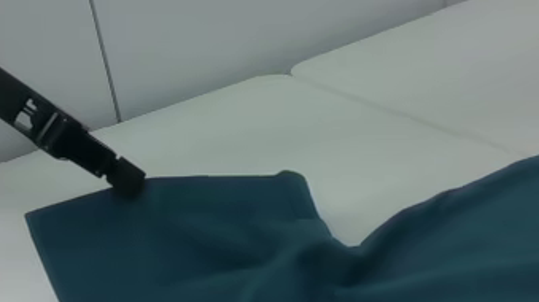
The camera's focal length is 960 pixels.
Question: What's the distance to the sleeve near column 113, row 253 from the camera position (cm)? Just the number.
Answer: 63.3

